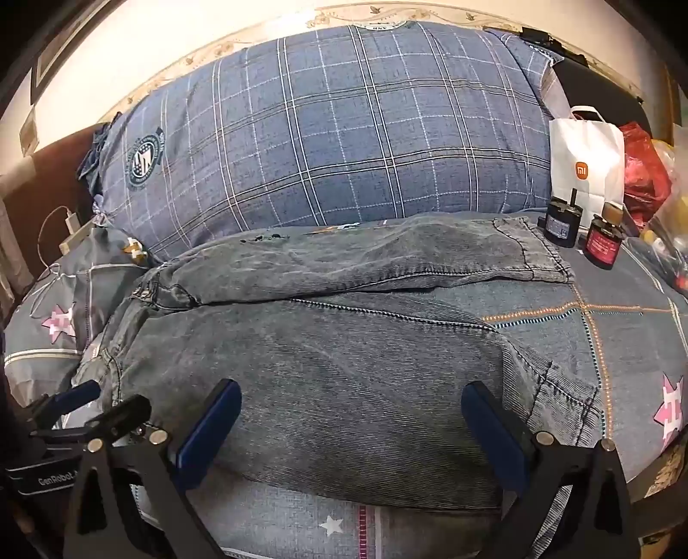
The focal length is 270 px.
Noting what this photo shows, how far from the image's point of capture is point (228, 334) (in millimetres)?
256

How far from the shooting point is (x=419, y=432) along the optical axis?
16.5cm

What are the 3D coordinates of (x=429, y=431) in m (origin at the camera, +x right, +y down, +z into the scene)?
(0.057, 0.091, 0.163)

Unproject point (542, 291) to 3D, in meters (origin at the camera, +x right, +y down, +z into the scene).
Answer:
(0.208, -0.011, 0.228)

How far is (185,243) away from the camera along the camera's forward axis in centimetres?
51.9

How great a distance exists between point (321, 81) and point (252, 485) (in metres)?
0.600

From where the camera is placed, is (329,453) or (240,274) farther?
(240,274)

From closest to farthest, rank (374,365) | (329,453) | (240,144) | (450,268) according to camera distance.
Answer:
(329,453), (374,365), (450,268), (240,144)

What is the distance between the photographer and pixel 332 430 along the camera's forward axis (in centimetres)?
17.7

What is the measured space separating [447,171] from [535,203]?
221 mm

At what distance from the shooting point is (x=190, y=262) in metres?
0.318

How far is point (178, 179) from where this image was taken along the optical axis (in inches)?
17.89

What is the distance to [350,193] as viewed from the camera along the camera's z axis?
1.526ft

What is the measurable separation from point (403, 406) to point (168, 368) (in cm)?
23.8

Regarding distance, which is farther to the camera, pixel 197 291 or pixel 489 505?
pixel 197 291

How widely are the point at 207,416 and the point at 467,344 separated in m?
0.194

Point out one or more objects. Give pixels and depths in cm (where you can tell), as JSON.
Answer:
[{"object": "bed", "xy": [603, 344]}, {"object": "white paper bag", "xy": [586, 159]}, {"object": "large blue plaid pillow", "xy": [344, 141], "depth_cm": 42.1}, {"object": "red bag", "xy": [645, 167]}]

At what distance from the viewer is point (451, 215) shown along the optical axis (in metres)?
0.433
